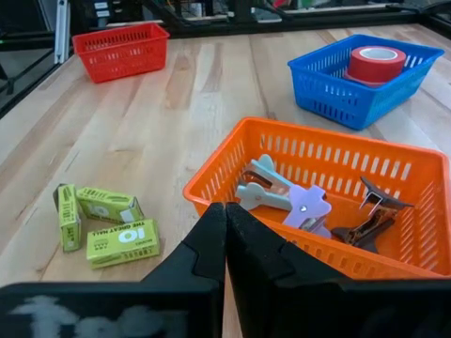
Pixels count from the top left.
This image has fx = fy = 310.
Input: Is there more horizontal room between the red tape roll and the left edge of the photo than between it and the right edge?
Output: yes
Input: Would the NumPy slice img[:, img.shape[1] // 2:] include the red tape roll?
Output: yes
